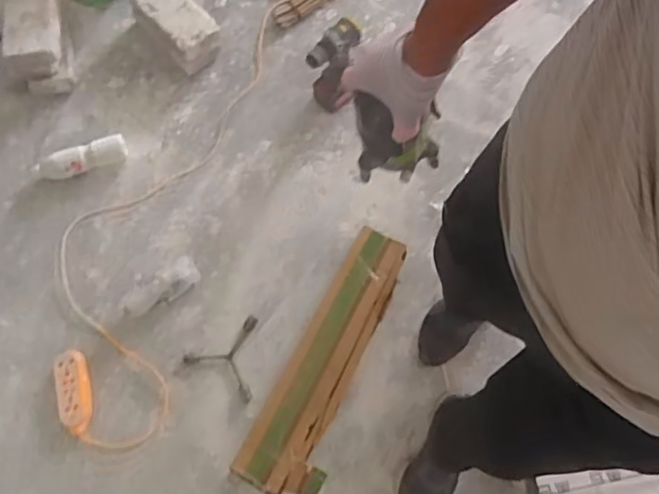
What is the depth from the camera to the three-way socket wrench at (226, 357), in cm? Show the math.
Edge pixels: (249, 315), (248, 402)
Actual span parallel to the image plane ≈ 19.7 cm
Span in pixels = sqrt((249 - 248)^2 + (402 - 315)^2) = 87 px
Focal length ≈ 600 px
Distance from the camera = focal length * actual span / span in pixels = 600 * 19.7 / 87 = 135.9 cm
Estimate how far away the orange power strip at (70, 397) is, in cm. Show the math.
Edge pixels: (67, 350), (78, 435)
Actual span parallel to the image plane ≈ 18.9 cm
Span in pixels = sqrt((78 - 67)^2 + (435 - 350)^2) = 86 px
Distance from the camera = focal length * actual span / span in pixels = 600 * 18.9 / 86 = 131.9 cm
